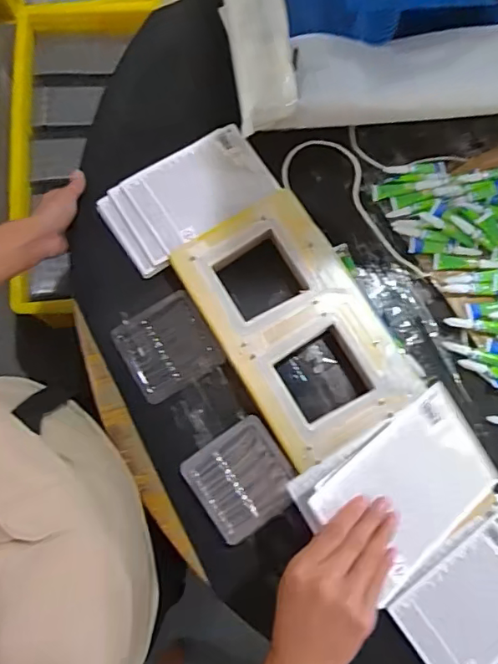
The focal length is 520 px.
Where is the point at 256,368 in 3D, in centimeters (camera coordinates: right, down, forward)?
(0.8, 4.1, 59.3)

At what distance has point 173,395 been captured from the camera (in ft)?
2.015

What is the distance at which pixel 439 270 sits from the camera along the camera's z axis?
643 mm

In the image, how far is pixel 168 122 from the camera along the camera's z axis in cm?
68.7

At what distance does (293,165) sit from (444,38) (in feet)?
0.707

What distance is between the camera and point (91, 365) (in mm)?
632

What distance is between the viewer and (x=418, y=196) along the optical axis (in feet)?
2.150

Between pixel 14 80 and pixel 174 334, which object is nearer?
pixel 174 334

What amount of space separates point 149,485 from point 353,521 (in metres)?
0.273

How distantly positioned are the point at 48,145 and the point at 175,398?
568mm

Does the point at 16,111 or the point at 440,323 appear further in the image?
the point at 16,111

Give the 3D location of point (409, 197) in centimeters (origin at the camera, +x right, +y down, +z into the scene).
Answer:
(20.2, -16.8, 65.8)

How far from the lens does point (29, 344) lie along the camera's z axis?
896 millimetres

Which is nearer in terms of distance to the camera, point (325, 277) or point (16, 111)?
point (325, 277)

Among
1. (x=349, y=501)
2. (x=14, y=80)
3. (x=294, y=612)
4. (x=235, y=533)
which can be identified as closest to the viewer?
(x=294, y=612)

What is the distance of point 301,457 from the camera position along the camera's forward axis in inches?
22.61

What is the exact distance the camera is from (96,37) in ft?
3.156

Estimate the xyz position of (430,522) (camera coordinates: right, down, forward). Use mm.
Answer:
(165, 172, 476)

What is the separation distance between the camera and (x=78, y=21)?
0.953 meters

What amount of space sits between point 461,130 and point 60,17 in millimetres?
738

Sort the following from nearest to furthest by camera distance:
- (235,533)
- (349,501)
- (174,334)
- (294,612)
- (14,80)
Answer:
(294,612)
(349,501)
(235,533)
(174,334)
(14,80)

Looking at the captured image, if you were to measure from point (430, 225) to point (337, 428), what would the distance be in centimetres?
27.7

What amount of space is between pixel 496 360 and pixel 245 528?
0.349 metres
